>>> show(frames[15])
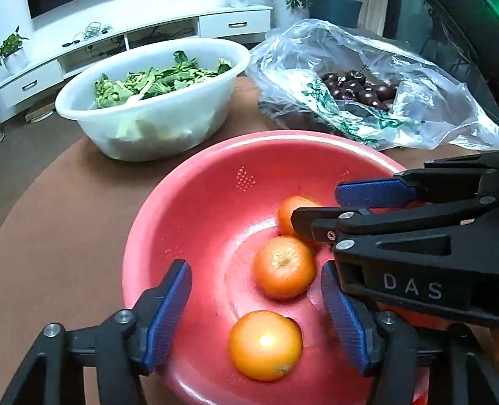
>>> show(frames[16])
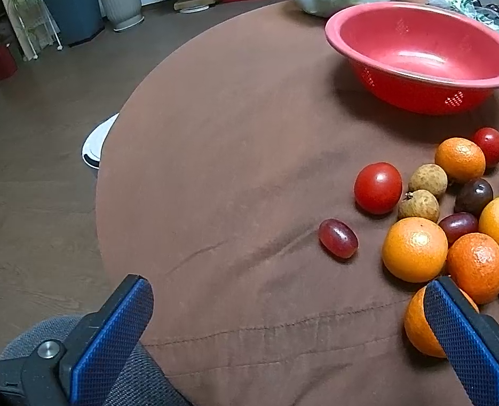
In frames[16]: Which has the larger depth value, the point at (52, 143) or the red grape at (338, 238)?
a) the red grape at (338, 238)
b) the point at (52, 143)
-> b
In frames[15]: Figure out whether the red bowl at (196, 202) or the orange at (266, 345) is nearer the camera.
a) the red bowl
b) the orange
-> b
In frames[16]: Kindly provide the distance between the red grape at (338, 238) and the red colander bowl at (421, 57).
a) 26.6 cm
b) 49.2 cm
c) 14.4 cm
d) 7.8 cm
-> a
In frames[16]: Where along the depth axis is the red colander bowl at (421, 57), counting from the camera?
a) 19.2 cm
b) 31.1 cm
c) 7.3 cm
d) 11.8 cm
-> b
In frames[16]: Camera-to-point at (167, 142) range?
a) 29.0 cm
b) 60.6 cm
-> a
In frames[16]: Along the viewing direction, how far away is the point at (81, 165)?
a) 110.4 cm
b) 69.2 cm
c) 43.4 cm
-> a
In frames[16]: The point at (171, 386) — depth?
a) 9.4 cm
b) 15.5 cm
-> b
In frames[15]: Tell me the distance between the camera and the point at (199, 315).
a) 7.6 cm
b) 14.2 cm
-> b
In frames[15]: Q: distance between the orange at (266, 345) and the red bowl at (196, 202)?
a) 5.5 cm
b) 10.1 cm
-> b
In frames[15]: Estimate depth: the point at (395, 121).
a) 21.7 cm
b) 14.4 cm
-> a
